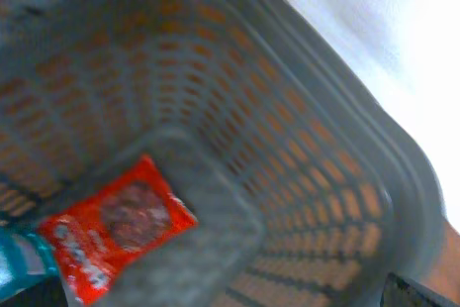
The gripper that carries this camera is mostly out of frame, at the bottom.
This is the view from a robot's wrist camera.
Operator: Tell me how much farther the gripper must advance to line up with the grey basket at pixel (77, 84). (Unit: cm) Roughly is fine.
Robot: 21
Operator: Tell me how much farther the gripper must advance to line up with the glossy snack packet at pixel (128, 219). (Unit: cm) Roughly is fine.
Robot: 27
Operator: Camera view: the grey basket at pixel (77, 84) left or right of the gripper?
Robot: left
Operator: On which side, left or right, of the fingers is the glossy snack packet at pixel (128, 219)?
Robot: left
